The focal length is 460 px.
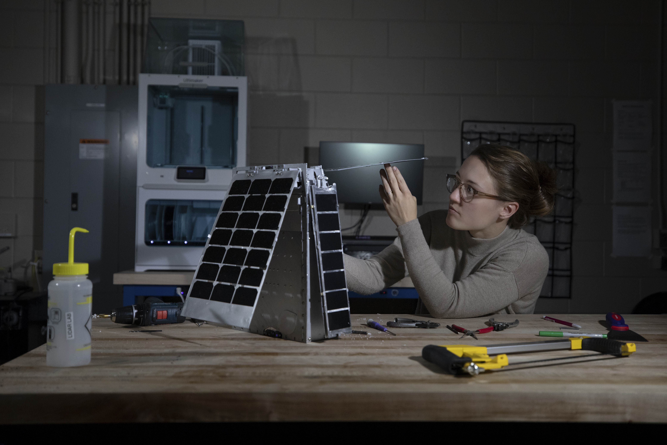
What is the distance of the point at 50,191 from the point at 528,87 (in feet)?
9.30

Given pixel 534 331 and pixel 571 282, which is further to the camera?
pixel 571 282

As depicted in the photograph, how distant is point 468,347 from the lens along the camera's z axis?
751 mm

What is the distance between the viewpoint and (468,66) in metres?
2.86

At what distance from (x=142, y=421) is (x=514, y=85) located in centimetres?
289

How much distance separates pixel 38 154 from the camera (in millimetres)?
2715

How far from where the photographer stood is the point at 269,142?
110 inches

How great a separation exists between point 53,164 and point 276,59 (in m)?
1.37

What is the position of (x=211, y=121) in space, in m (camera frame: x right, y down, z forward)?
(-0.63, -0.52, 2.38)

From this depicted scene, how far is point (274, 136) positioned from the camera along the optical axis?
2.79 m

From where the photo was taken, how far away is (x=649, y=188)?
2.88 metres

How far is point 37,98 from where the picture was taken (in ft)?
8.86

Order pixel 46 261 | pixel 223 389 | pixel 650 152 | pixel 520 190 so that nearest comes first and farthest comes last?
pixel 223 389 → pixel 520 190 → pixel 46 261 → pixel 650 152

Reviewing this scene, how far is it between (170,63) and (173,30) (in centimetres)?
24

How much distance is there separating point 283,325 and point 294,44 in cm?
228

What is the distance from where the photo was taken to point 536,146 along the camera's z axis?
9.33 feet

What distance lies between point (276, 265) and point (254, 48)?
2190mm

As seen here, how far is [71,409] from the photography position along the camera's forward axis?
0.59m

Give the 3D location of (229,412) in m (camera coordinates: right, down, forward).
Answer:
(-0.13, 0.25, 0.60)

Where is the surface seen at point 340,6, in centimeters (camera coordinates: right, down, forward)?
(4, -132, 280)

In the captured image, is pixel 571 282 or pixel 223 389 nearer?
pixel 223 389

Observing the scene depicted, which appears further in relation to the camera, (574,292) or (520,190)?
(574,292)

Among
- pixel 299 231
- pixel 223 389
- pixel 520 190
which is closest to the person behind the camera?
pixel 223 389
